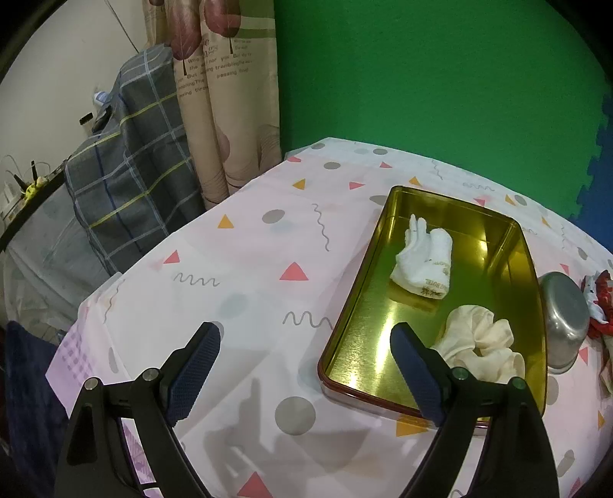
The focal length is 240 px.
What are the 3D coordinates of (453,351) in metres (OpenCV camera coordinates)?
(0.109, 0.067, 0.139)

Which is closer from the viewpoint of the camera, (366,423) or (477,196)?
(366,423)

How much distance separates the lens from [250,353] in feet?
0.609

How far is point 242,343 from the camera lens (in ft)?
0.633

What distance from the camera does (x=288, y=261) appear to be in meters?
0.254

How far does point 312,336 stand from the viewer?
0.629 ft

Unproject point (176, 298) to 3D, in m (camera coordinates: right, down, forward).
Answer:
(-0.144, 0.043, 0.234)

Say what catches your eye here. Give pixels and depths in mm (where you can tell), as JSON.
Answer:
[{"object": "plaid-covered bed", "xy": [127, 165], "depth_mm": 437}, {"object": "upturned steel bowl", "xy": [565, 318]}, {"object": "gold metal tin", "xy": [360, 318], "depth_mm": 199}, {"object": "folded white sock", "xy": [423, 257], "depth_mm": 202}, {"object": "cream scrunchie", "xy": [481, 343], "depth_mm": 140}]

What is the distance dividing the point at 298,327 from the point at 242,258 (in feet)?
0.364

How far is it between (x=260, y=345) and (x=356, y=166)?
13.59 inches

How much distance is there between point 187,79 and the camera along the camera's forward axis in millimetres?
300

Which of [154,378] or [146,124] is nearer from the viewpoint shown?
[154,378]

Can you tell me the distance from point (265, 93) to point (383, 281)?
18.94 inches

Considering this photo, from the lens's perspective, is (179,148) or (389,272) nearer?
(389,272)

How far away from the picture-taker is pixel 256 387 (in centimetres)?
16.5

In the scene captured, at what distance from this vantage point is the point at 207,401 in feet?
0.514

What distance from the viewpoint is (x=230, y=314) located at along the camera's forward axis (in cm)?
21.4

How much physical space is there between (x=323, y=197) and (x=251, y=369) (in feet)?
0.822
